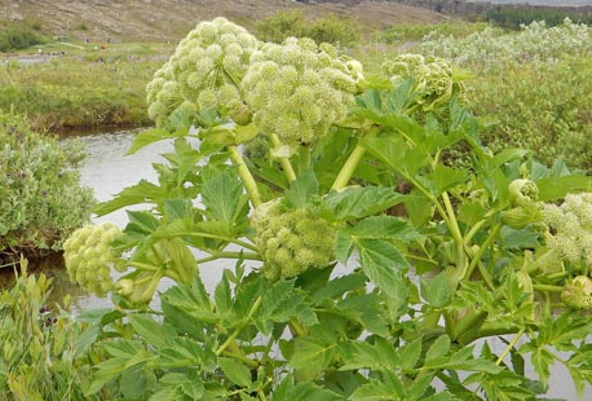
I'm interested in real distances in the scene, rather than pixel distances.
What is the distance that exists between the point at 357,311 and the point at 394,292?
402mm

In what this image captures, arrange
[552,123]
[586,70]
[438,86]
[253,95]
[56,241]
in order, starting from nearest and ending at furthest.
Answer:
[253,95] → [438,86] → [56,241] → [552,123] → [586,70]

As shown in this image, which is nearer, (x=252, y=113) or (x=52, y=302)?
(x=252, y=113)

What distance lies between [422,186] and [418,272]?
1.47ft

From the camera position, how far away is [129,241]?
7.23ft

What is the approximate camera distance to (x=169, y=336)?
239 cm

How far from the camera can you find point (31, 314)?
14.7 feet

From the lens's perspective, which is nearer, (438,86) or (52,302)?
(438,86)

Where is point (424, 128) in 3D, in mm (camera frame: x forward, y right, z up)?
(2323, 445, 250)

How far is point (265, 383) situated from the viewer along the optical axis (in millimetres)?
2375

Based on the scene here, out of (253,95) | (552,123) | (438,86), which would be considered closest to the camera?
(253,95)

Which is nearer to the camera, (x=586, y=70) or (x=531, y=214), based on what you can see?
(x=531, y=214)

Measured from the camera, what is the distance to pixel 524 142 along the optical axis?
10708 millimetres

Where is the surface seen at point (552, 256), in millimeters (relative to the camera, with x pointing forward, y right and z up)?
(2336, 875, -190)

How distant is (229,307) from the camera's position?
2324 mm

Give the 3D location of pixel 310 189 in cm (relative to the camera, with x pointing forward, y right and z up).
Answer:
(203, 4, 3)

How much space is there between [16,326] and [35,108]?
18630 millimetres

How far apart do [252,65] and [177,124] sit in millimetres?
393

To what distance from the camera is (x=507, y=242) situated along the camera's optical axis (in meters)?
2.79

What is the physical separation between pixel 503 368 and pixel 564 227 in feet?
1.84

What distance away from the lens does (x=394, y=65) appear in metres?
2.61

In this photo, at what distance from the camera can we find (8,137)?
11557 mm

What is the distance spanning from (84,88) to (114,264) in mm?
23182
